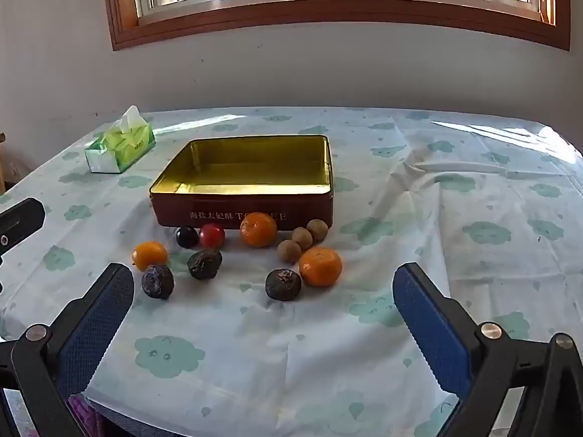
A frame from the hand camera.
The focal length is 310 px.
Question: After exchanging the positions of the green tissue pack and the orange at column 319, row 264, would the camera see the orange at column 319, row 264 as the more distant of the two?
Answer: yes

Question: When the orange at column 319, row 264 is pulled away from the green tissue pack, which side of the orange at column 319, row 264 goes first, right or left?
Answer: right

Question: Of the green tissue pack or the red tomato at column 213, row 237, which one would someone be wrong to call the one on the left in this photo?
Answer: the red tomato

Question: If I poke the right side of the red tomato at column 213, row 237, as seen in the image, does it move closer to the orange at column 319, row 264?
Answer: no

Question: If the green tissue pack and the red tomato at column 213, row 237 swapped places, would the green tissue pack look smaller to the camera afterward?
Answer: no

Question: If someone wrote a plus sign in front of their answer for the length of the green tissue pack minus the length of the orange at column 319, row 264, did they err?
Answer: no

